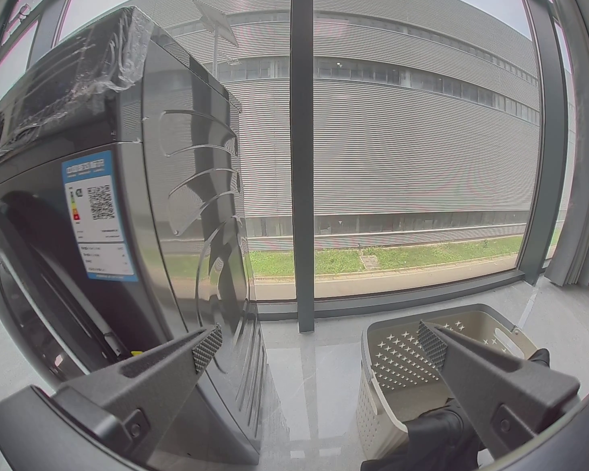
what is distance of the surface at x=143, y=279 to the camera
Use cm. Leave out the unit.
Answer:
16.0
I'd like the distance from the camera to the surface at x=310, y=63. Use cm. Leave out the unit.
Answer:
50.2
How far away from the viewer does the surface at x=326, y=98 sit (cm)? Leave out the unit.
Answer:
66.8
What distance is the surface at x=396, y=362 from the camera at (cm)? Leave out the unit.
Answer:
46.9
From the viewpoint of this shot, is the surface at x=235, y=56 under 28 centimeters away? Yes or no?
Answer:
No.
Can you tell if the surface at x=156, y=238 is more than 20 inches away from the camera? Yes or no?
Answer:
No.
